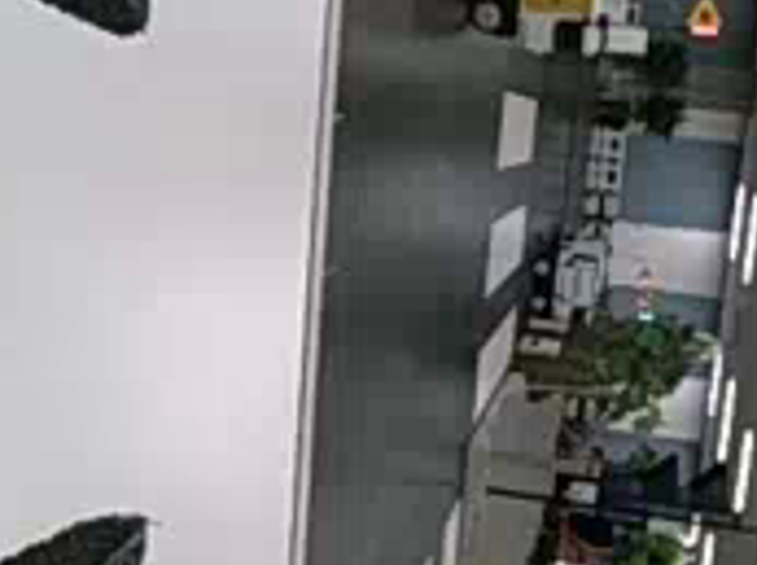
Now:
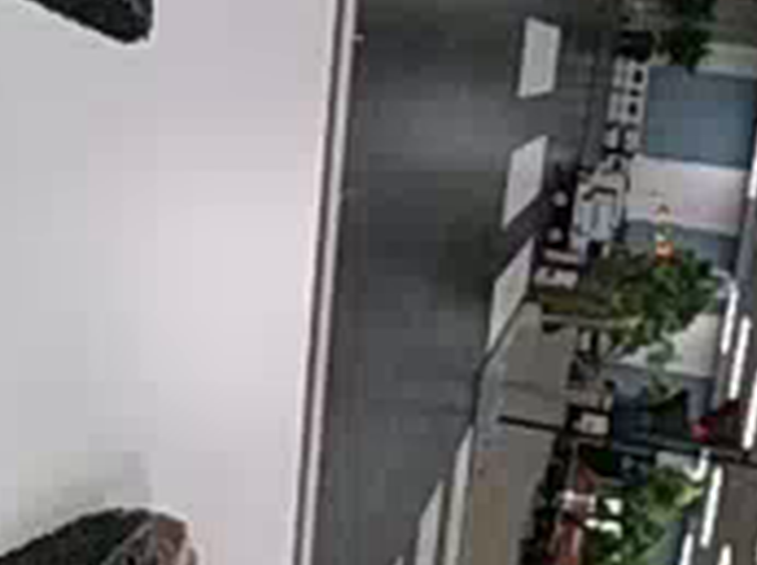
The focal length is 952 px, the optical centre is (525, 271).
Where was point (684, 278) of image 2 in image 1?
[668, 341]
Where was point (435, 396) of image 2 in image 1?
[421, 466]
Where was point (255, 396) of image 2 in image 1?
[248, 479]
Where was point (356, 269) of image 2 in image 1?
[340, 344]
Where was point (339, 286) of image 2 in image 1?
[323, 362]
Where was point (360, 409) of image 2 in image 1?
[347, 485]
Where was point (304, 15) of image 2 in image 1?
[289, 120]
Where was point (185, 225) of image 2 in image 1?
[183, 321]
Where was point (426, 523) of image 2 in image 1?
out of view
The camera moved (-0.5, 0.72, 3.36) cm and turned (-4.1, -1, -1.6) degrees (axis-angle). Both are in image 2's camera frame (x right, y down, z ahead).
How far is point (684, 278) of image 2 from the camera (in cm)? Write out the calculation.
Match in image 1: (668, 341)
Lens distortion: small
Corrected for the turn = (668, 341) rotated by (4.1, 1, 1.6) degrees = (684, 277)
Shift in y = 277 - 278 = -1 px, too small to triangulate
Depth ≈ 977.4 cm
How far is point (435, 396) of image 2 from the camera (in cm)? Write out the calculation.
Match in image 1: (421, 466)
Lens distortion: small
Corrected for the turn = (421, 466) rotated by (4.1, 1, 1.6) degrees = (435, 393)
Shift in y = 393 - 396 = -3 px, too small to triangulate
Depth ≈ 550.4 cm
